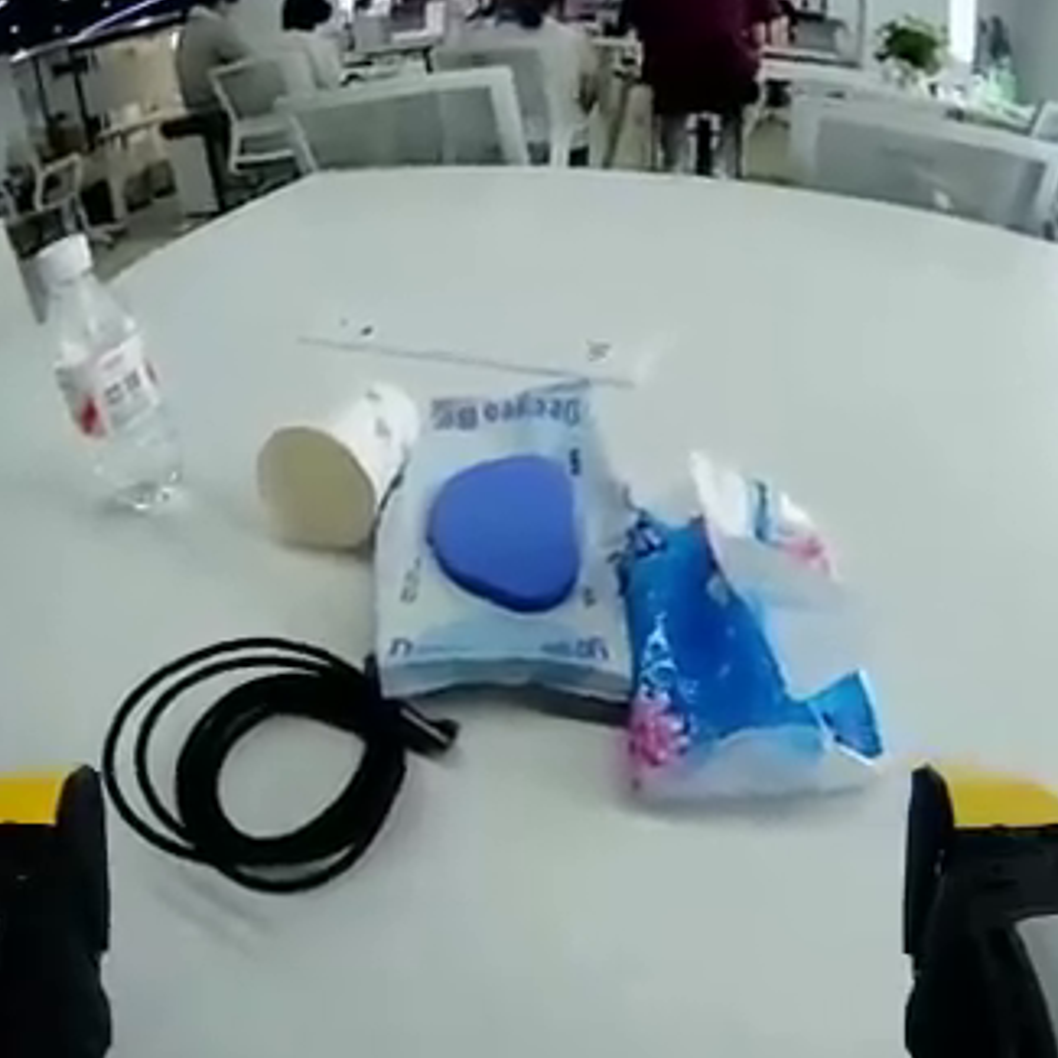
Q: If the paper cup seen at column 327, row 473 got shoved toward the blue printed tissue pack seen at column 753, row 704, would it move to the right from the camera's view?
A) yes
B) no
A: A)
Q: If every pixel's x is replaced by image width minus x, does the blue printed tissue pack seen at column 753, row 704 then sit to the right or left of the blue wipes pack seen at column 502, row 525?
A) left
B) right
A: A)
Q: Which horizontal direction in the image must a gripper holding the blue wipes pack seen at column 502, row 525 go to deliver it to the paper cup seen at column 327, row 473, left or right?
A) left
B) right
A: A)
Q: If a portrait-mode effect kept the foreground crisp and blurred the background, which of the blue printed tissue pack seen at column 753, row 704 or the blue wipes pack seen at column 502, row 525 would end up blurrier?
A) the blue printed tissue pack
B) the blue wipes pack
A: B)
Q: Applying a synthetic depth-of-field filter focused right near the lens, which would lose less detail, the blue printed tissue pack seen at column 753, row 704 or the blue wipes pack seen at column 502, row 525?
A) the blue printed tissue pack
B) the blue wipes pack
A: A)
